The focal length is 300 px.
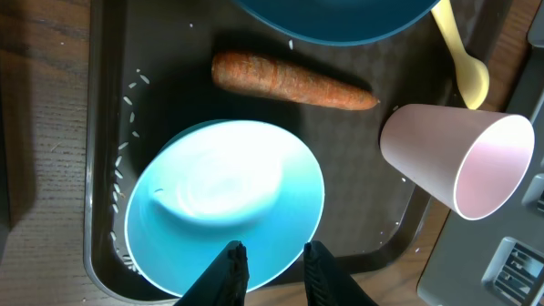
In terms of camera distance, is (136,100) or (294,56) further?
(294,56)

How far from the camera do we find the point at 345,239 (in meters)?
0.288

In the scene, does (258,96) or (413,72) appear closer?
(258,96)

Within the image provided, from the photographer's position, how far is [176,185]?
19.9 centimetres

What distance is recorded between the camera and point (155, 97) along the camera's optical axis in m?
0.178

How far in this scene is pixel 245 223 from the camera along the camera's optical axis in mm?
227

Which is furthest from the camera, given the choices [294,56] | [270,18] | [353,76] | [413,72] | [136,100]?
[413,72]

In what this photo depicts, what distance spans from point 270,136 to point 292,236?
0.076 meters

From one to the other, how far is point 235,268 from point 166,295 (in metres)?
0.180

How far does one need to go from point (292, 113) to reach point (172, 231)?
119 mm

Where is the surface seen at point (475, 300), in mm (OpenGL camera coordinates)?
(218, -158, -316)

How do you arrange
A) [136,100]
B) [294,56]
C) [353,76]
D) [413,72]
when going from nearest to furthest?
[136,100] → [294,56] → [353,76] → [413,72]

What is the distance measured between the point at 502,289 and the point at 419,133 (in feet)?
0.715

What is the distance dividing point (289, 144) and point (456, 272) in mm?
289

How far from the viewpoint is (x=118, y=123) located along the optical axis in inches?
6.89

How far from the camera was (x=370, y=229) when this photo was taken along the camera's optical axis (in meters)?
0.297

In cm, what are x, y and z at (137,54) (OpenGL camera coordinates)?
(-7.6, 5.6, -16.6)

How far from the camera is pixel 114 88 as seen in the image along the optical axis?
0.550 ft

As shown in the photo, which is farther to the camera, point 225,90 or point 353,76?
point 353,76

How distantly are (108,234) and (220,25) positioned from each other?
0.154 meters

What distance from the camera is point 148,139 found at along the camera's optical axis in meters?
0.185

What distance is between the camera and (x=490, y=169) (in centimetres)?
21.9

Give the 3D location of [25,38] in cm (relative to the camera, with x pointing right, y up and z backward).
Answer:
(-12.4, 5.7, -14.7)
